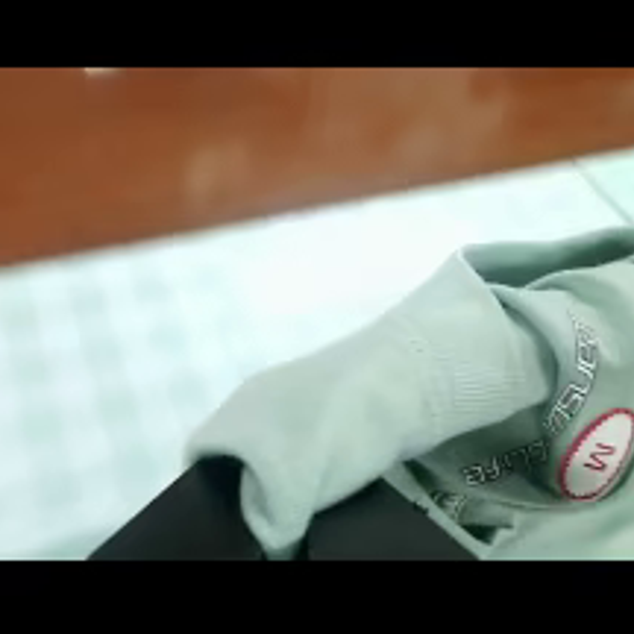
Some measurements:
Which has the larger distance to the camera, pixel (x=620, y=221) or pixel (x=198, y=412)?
Pixel (x=620, y=221)
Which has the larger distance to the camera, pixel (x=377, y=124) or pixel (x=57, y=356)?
Pixel (x=377, y=124)
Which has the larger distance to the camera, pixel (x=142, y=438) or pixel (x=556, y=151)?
Pixel (x=556, y=151)
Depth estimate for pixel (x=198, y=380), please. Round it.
About 77 cm
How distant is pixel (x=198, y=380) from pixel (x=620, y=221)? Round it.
About 66 cm
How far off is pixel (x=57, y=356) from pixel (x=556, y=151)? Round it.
About 79 cm
